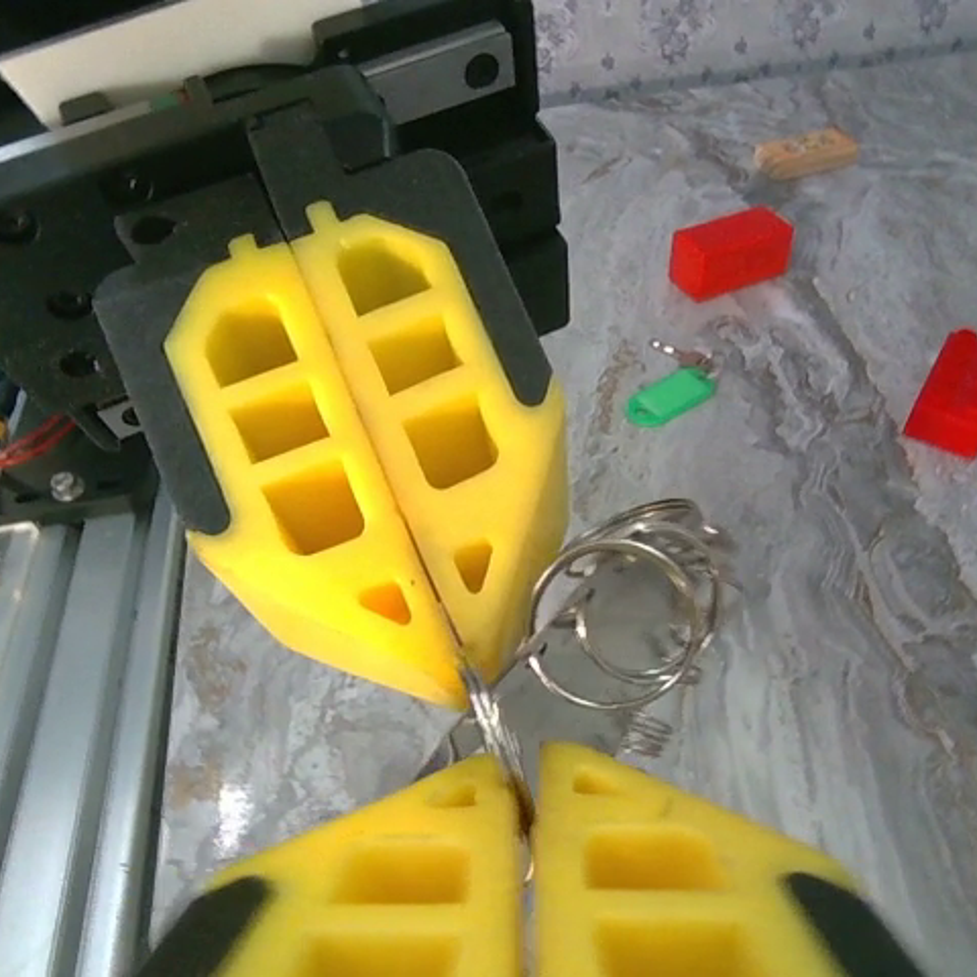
[request] If the gripper stays put, must the green key at pixel (x=668, y=397) move to the right to align with it? Yes or no?
[reply] No
[request] Determine whether the gripper fingers lie to the left or right of the red block at pixel (x=729, y=251) in image coordinates.
[reply] left
[request] In the direction the gripper is pointing, would moving 70 centimeters take the fingertips beyond the green key at pixel (x=668, y=397)? Yes or no?
[reply] Yes
